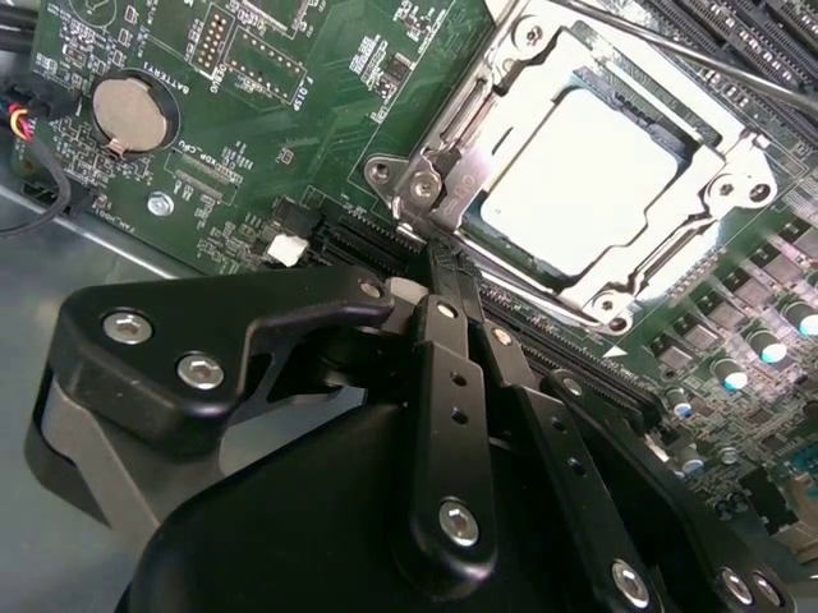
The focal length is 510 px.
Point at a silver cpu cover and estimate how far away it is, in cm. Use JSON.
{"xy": [609, 192], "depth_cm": 13.9}
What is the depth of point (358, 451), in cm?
7.5
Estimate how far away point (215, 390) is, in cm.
6.8
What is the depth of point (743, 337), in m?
0.17
